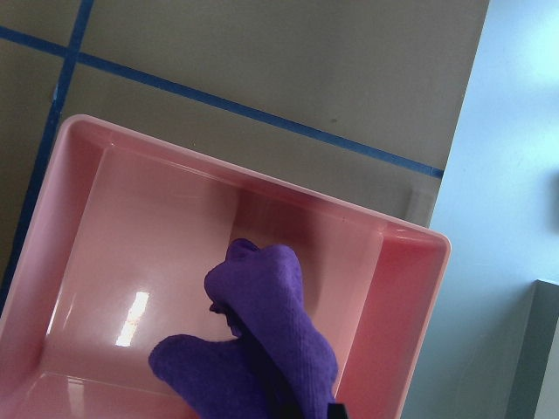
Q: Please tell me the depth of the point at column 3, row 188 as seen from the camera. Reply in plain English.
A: About 14.4 inches from the camera.
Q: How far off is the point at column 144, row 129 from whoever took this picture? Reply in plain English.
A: I'd estimate 15.3 inches.
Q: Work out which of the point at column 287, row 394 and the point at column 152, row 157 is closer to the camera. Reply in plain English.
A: That's the point at column 287, row 394.
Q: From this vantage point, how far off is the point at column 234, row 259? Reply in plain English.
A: Estimated at 10.6 inches.
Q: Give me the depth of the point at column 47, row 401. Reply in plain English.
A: Roughly 14.1 inches from the viewpoint.
